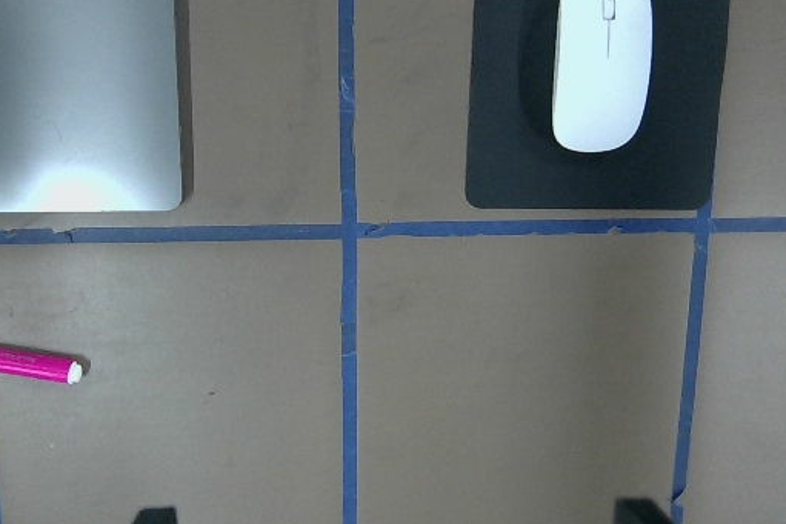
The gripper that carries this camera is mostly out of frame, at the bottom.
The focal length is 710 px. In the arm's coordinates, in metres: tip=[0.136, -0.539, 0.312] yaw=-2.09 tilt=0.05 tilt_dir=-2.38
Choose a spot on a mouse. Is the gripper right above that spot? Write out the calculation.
Mouse: pixel (603, 45)
Going straight down, the gripper lands at: (336, 295)
Error right in the picture ~ 0.161 m
Error up in the picture ~ 0.152 m
Picture right, in the arm's axes = (cos(yaw), sin(yaw)) = (cos(-2.09), sin(-2.09)) = (-0.496, -0.868)
Picture up, in the arm's axes = (-sin(yaw), cos(yaw)) = (0.868, -0.496)
Move = error right * picture right + error up * picture up = 0.161 * (-0.496, -0.868) + 0.152 * (0.868, -0.496) = (0.052, -0.215) m
New position = tip + move = (0.136, -0.539) + (0.052, -0.215) = (0.188, -0.754) m
Length of the move = sqrt(0.052**2 + (-0.215)**2) = 0.221 m
Lined up (within 0.02 m)? 0.221 >= 0.02, so no
